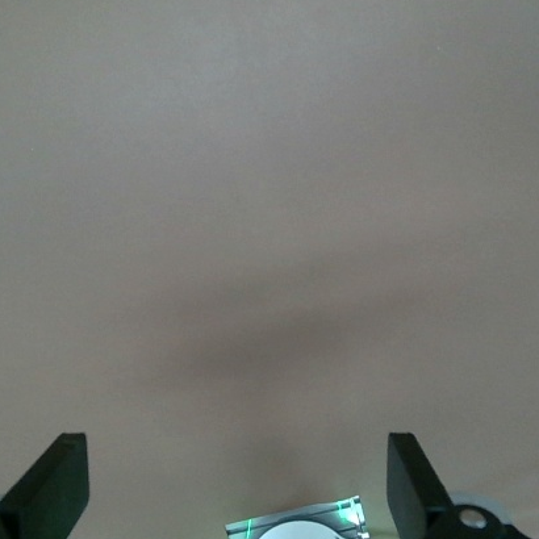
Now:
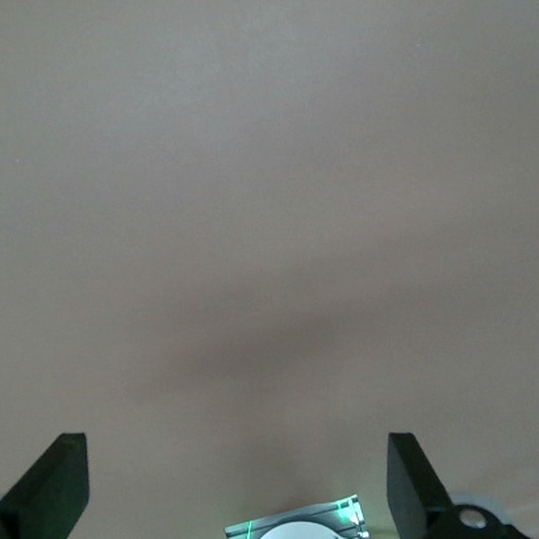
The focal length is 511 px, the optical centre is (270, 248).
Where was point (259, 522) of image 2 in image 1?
[260, 520]
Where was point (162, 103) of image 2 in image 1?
[179, 96]
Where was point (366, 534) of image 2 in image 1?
[366, 535]
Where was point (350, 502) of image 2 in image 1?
[351, 503]
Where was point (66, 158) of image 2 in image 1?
[80, 148]
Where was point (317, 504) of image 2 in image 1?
[318, 503]
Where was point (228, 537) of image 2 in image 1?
[228, 534]
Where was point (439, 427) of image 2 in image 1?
[443, 431]
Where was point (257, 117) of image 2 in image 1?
[273, 114]
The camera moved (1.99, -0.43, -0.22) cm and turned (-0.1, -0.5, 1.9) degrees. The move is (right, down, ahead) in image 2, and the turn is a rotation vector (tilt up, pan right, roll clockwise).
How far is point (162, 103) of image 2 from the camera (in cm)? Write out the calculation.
Same point in image 1: (179, 96)
Lens distortion: small
Corrected for the turn = (179, 96) rotated by (0.1, 0.5, -1.9) degrees = (179, 98)
Disparity in x = 179 - 162 = 17 px
Pixels from centre = 179 - 270 = -91 px
Depth = (focal length × move right - pixels from centre × move ahead) / disparity = (511 × 1.99 - (-91) × (-0.22)) / 17 = (1016.89 - 20.02) / 17 = 996.87 / 17 = 58.6 cm
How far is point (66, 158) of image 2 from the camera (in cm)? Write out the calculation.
Same point in image 1: (80, 148)
Lens distortion: small
Corrected for the turn = (80, 148) rotated by (0.1, 0.5, -1.9) degrees = (82, 154)
Disparity in x = 82 - 66 = 16 px
Pixels from centre = 82 - 270 = -188 px
Depth = (focal length × move right - pixels from centre × move ahead) / disparity = (511 × 1.99 - (-188) × (-0.22)) / 16 = (1016.89 - 41.36) / 16 = 975.53 / 16 = 61.0 cm
